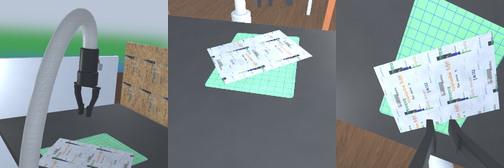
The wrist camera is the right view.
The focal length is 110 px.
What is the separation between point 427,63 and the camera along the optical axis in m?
0.287

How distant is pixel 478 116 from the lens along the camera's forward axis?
0.336 meters

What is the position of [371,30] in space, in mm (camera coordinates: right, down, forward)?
(-111, -124, 263)

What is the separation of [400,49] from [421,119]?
0.202 metres

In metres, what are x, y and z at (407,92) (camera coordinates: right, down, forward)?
(-0.034, 0.023, 0.310)

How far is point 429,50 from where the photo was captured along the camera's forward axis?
0.911 feet

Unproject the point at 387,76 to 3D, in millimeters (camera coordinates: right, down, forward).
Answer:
(-83, -19, 297)

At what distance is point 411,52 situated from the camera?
0.279m

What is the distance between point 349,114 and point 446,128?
29.1 cm

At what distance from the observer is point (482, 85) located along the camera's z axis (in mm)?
306

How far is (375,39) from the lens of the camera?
269mm

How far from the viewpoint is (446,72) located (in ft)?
0.966

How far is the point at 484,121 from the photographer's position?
0.341 m

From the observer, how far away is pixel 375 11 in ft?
0.825

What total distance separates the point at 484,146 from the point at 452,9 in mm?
404
